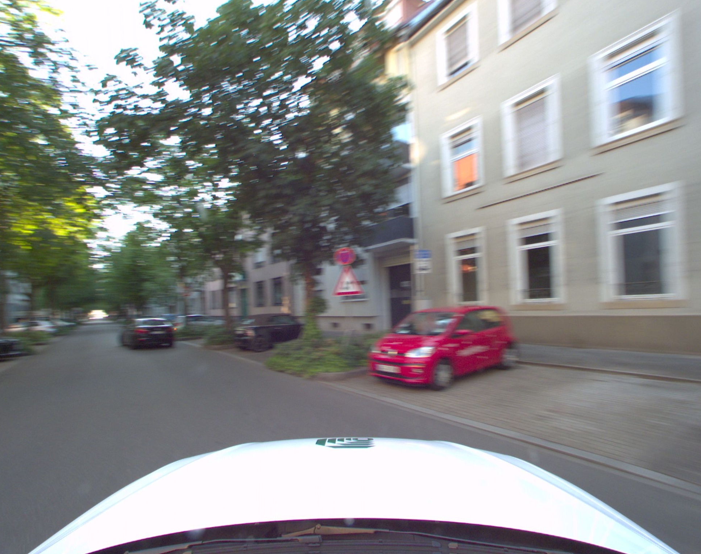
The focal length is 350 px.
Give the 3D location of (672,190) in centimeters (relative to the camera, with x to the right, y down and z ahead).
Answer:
(725, -191, 834)

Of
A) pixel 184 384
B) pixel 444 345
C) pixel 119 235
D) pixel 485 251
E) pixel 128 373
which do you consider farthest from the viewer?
pixel 119 235

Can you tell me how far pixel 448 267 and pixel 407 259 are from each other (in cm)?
261

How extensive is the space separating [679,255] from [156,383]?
1211 cm

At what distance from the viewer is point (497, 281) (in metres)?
11.6

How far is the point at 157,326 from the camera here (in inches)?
633

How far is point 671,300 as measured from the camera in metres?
8.18

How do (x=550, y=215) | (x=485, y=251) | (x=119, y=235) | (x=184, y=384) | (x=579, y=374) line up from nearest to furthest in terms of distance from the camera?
(x=579, y=374) < (x=184, y=384) < (x=550, y=215) < (x=485, y=251) < (x=119, y=235)

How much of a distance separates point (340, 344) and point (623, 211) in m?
7.81

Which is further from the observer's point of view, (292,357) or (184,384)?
(292,357)

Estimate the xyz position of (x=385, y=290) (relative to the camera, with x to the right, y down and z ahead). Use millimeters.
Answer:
(1622, 644, 16656)

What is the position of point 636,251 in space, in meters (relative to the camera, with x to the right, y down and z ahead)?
(13.99, -1.18, 17.87)

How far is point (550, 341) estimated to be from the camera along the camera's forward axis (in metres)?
10.2

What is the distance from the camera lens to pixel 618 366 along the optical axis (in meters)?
7.12

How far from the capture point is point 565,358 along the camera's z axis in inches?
322

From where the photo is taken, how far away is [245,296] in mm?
30890

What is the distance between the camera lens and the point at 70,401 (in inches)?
250

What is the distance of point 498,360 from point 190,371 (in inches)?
305

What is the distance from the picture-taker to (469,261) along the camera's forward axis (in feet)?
51.3

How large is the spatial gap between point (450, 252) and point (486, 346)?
637cm

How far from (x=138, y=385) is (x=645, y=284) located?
12.0 m

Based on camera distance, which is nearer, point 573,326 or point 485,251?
point 573,326
